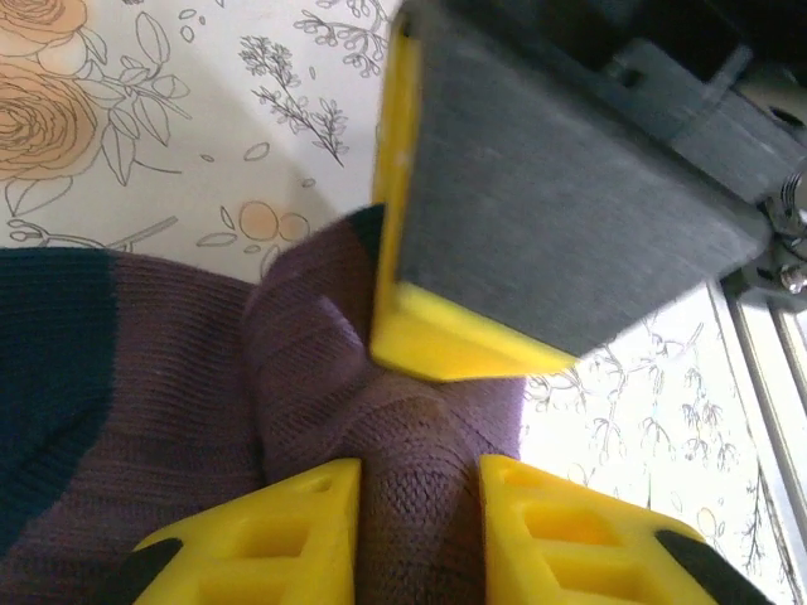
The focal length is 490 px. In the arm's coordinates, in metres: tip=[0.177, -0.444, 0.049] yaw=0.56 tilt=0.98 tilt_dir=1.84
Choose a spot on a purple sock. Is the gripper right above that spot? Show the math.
Purple sock: pixel (353, 378)
Where the gripper would land: (417, 483)
Error right in the picture ≈ -0.015 m
Error up in the picture ≈ 0.018 m
Picture right, in the arm's axes = (cos(yaw), sin(yaw)) = (cos(0.56), sin(0.56)) = (0.847, 0.531)
Picture up, in the arm's axes = (-sin(yaw), cos(yaw)) = (-0.531, 0.847)
Move = error right × picture right + error up × picture up = -0.015 × (0.847, 0.531) + 0.018 × (-0.531, 0.847) = (-0.022, 0.007) m
Target = tip + move = (0.177, -0.444) + (-0.022, 0.007) = (0.155, -0.437) m
Length of the move = √((-0.022)² + 0.007²) = 0.023 m
Lined up (within 0.02 m)? 0.023 ≥ 0.02, so no
